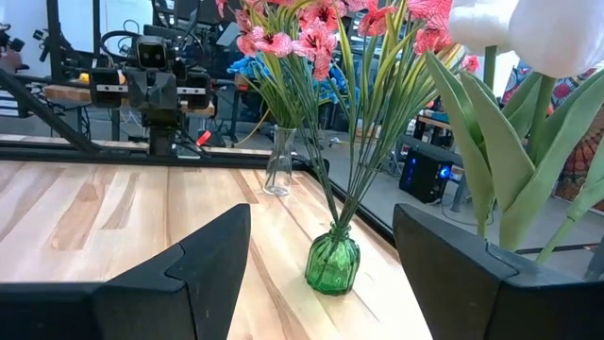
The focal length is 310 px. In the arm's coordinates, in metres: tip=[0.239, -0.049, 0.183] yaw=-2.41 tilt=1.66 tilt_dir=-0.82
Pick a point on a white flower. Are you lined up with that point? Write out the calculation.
White flower: pixel (557, 26)
Where the gripper would land if it went straight down: below the picture
Offset right in the picture ≈ 0.058 m
Offset up in the picture ≈ 0.005 m
Picture right, in the arm's axes = (cos(yaw), sin(yaw)) = (cos(-2.41), sin(-2.41)) = (-0.744, -0.668)
Picture up, in the arm's axes = (-sin(yaw), cos(yaw)) = (0.668, -0.744)
Move = offset right · picture right + offset up · picture up = 0.058 · (-0.744, -0.668) + 0.005 · (0.668, -0.744) = (-0.040, -0.042) m
Target = tip + move = (0.239, -0.049) + (-0.040, -0.042) = (0.199, -0.091) m
Distance to move = √((-0.040)² + (-0.042)²) = 0.058 m
Lined up (within 0.02 m)? 0.058 ≥ 0.02, so no
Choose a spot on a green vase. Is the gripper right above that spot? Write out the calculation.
Green vase: pixel (334, 254)
Where the gripper would land if it went straight down: below the picture
Offset right in the picture ≈ 0.058 m
Offset up in the picture ≈ 0.232 m
Picture right, in the arm's axes = (cos(yaw), sin(yaw)) = (cos(-2.41), sin(-2.41)) = (-0.744, -0.668)
Picture up, in the arm's axes = (-sin(yaw), cos(yaw)) = (0.668, -0.744)
Move = offset right · picture right + offset up · picture up = 0.058 · (-0.744, -0.668) + 0.232 · (0.668, -0.744) = (0.112, -0.211) m
Target = tip + move = (0.239, -0.049) + (0.112, -0.211) = (0.351, -0.260) m
Distance to move = √(0.112² + (-0.211)²) = 0.239 m
Lined up (within 0.02 m)? 0.239 ≥ 0.02, so no
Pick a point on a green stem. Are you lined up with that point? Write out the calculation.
Green stem: pixel (492, 48)
Where the gripper would land if it went straight down: below the picture
Offset right in the picture ≈ 0.066 m
Offset up in the picture ≈ 0.050 m
Picture right, in the arm's axes = (cos(yaw), sin(yaw)) = (cos(-2.41), sin(-2.41)) = (-0.744, -0.668)
Picture up, in the arm's axes = (-sin(yaw), cos(yaw)) = (0.668, -0.744)
Move = offset right · picture right + offset up · picture up = 0.066 · (-0.744, -0.668) + 0.050 · (0.668, -0.744) = (-0.016, -0.081) m
Target = tip + move = (0.239, -0.049) + (-0.016, -0.081) = (0.223, -0.130) m
Distance to move = √((-0.016)² + (-0.081)²) = 0.083 m
Lined up (within 0.02 m)? 0.083 ≥ 0.02, so no
